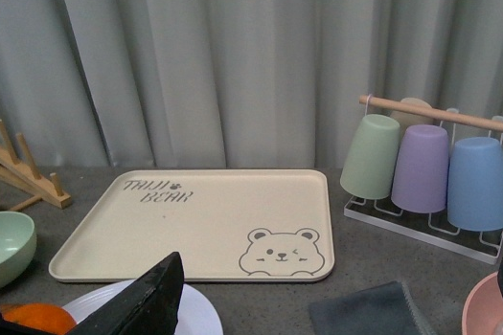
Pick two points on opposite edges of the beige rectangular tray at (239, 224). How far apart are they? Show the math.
Physical size ≈ 39.4 cm
Edges: (79, 225), (330, 225)
Size in pixels = 330 - 79 = 251 px
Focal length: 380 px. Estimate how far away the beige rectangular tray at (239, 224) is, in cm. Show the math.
Depth = focal length × physical size / size in pixels = 380 × 39.4 / 251 = 59.6 cm
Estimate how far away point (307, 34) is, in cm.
64.4
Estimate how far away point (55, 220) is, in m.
0.623
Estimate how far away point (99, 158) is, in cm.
76.7
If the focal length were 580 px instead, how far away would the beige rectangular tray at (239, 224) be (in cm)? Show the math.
Depth = focal length × physical size / size in pixels = 580 × 39.4 / 251 = 91.0 cm
